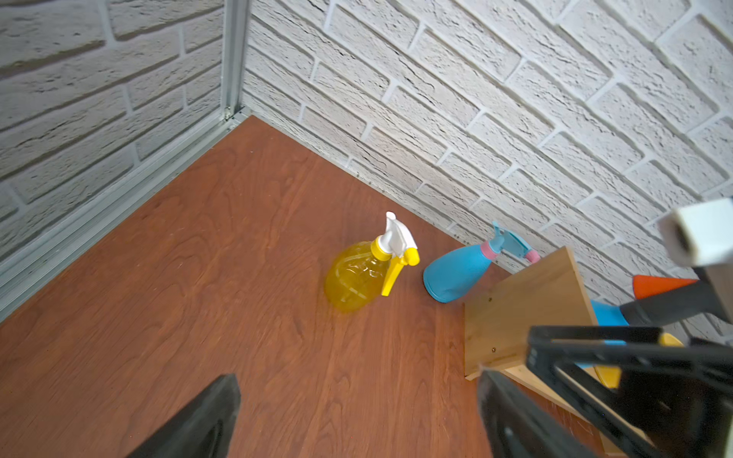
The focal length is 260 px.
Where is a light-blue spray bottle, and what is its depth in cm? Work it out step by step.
Pixel: (455, 273)
Opposite edges: (424, 285), (522, 238)
Apparent size = sqrt((522 - 424)^2 + (285 - 238)^2) = 109 px
Real size ≈ 19.2 cm
Depth = focal length * real size / apparent size = 260 * 19.2 / 109 = 45.8 cm
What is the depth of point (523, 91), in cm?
46.1
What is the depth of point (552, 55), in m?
0.419
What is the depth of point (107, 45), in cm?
29.2
